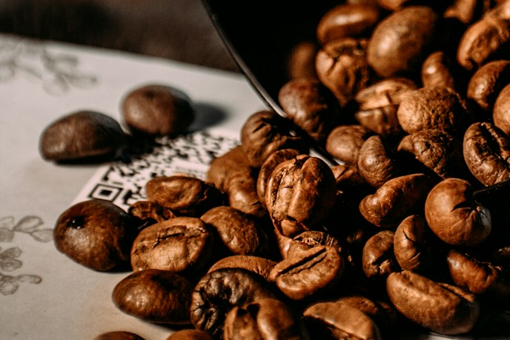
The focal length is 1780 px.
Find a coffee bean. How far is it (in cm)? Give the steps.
Location: (81, 137)
Edges: (39, 143), (124, 132)
Apparent size = sqrt((124 - 39)^2 + (143 - 132)^2) = 86 px
Real size ≈ 1.1 cm
Depth = focal length * real size / apparent size = 1780 * 1.1 / 86 = 22.8 cm
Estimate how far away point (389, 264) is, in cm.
20.8
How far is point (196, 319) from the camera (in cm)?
20.1
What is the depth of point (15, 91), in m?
0.25
